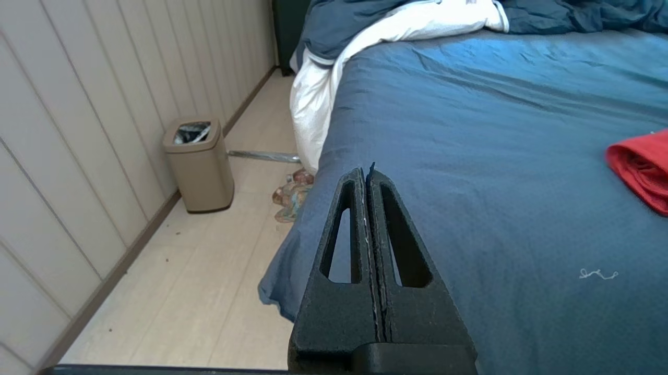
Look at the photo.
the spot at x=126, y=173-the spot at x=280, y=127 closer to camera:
spot at x=126, y=173
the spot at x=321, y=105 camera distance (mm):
965
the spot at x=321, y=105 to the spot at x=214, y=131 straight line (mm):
381
